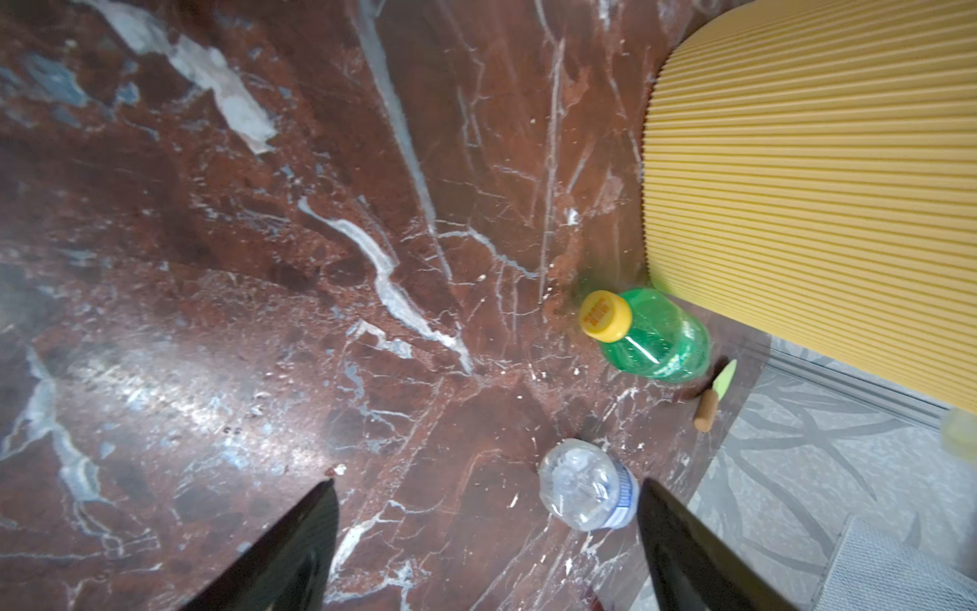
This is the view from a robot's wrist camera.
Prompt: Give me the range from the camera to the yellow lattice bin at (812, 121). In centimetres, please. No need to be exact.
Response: 18 cm, roughly.

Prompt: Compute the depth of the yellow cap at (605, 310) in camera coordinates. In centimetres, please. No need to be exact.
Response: Depth: 22 cm.

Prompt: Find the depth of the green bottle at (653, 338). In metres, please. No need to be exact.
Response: It's 0.24 m away.

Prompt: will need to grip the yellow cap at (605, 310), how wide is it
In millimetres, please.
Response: I'd estimate 32 mm.

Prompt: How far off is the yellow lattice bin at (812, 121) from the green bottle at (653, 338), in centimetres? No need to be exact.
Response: About 14 cm, straight-line.

